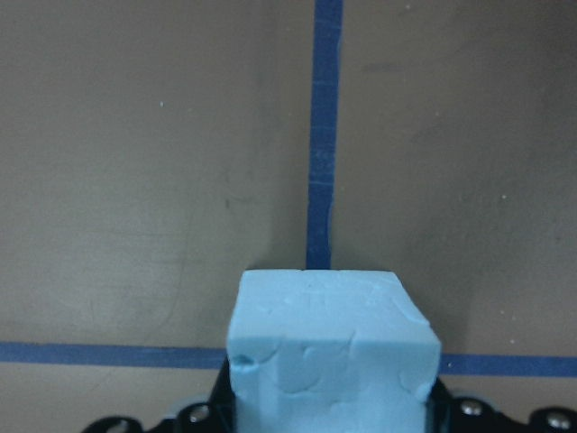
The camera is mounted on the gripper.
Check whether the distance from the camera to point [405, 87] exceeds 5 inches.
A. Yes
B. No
A
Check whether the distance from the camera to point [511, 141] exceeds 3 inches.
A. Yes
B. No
A
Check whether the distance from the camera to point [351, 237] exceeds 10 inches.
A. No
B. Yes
A
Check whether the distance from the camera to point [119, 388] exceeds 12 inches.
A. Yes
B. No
B
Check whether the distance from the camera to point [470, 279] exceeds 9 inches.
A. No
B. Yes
A
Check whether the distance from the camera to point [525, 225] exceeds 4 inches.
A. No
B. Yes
B
